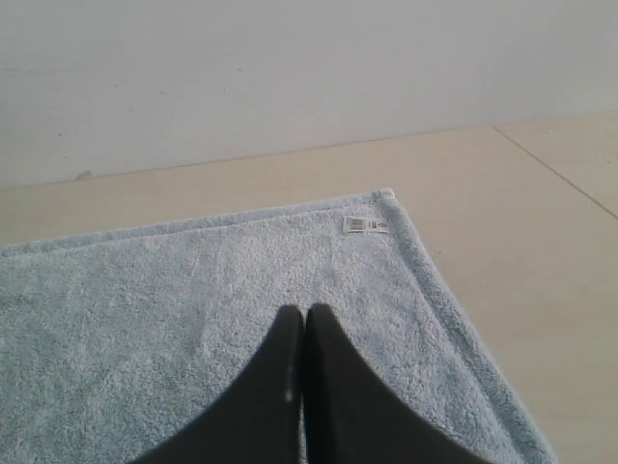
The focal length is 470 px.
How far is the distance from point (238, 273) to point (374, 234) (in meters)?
0.140

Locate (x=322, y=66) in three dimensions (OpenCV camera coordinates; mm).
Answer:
(19, -189, 620)

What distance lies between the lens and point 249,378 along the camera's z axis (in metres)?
0.082

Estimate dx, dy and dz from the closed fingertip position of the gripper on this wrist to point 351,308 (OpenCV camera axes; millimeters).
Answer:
(37, 47, 268)

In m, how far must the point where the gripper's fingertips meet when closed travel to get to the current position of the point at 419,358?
0.245

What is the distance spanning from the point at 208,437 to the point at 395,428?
0.085 feet

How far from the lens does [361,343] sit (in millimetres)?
356

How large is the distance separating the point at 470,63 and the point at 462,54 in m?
0.019

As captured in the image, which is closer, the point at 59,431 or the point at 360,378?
the point at 360,378

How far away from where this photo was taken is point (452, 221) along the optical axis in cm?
48.9

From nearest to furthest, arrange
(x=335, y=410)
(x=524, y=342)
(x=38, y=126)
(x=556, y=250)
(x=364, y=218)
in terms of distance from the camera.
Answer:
1. (x=335, y=410)
2. (x=524, y=342)
3. (x=556, y=250)
4. (x=364, y=218)
5. (x=38, y=126)

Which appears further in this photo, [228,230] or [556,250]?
[228,230]

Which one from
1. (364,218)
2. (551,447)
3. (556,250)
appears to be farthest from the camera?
(364,218)

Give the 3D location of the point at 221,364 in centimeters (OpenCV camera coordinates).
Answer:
(-6.3, 11.2, 35.0)

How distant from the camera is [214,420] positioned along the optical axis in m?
0.069

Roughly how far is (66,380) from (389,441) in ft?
1.164

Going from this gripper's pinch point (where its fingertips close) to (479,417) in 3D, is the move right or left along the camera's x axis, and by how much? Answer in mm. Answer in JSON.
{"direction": "right", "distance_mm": 107}

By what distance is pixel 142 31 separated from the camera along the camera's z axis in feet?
1.853

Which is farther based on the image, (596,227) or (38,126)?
(38,126)

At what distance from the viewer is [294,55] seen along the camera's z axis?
0.607 metres

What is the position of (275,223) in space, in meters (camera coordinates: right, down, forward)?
(-0.034, 0.013, 0.511)

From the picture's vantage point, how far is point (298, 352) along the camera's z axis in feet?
0.303

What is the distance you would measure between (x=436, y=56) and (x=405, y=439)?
0.640 metres

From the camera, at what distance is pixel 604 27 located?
2.137ft

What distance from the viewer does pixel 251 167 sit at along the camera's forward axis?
641 millimetres

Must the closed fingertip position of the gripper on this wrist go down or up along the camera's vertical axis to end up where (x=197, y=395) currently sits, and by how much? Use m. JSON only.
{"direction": "down", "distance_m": 0.094}

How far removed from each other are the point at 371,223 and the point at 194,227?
19.1 centimetres
